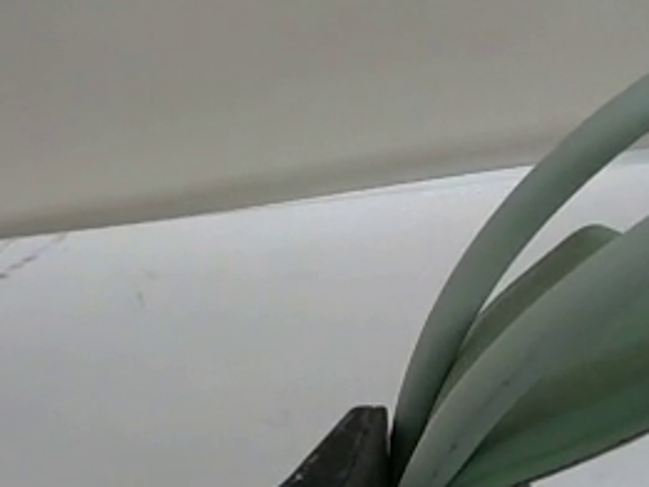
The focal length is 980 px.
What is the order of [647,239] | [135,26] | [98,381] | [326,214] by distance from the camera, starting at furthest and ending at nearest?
[326,214], [98,381], [135,26], [647,239]

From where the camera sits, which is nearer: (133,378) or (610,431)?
(610,431)

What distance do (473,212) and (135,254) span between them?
262 millimetres

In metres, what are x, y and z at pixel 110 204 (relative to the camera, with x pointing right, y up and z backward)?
(-0.153, 0.026, -0.743)

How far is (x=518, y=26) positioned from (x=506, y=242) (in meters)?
0.575

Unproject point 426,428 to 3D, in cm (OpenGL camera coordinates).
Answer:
(1.3, -2.4, -12.4)

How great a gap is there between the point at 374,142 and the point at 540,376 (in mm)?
652

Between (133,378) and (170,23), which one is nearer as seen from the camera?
(170,23)

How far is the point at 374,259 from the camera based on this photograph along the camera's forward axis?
749mm

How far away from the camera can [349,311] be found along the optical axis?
72.2 centimetres

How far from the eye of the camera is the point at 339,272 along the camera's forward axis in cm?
74.1

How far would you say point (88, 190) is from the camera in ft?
2.375

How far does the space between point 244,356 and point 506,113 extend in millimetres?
279

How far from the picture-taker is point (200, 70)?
65.0 cm

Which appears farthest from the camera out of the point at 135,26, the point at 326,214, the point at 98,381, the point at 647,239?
the point at 326,214

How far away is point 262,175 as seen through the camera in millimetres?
756

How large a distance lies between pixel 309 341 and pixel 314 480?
0.596 meters

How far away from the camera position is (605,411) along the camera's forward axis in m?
0.110

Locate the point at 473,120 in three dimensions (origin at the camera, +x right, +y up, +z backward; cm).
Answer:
(11.8, 9.6, -76.6)

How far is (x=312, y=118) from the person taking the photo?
71.7cm

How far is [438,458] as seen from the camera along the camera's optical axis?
11.5 cm

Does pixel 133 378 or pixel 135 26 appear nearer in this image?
pixel 135 26

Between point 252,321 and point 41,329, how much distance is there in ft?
0.464
